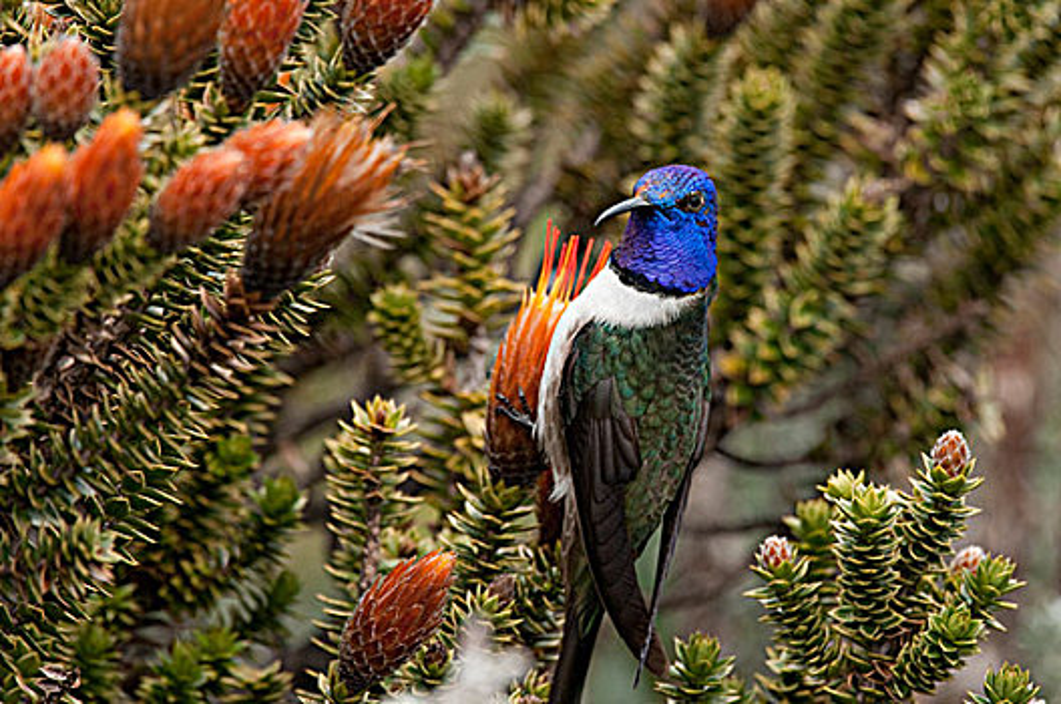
The longest measurement of the cone-shaped bud located at (531, 357) is around 5.1 cm.
The cone-shaped bud located at (531, 357) lies at roughly 33.8 cm from the camera.
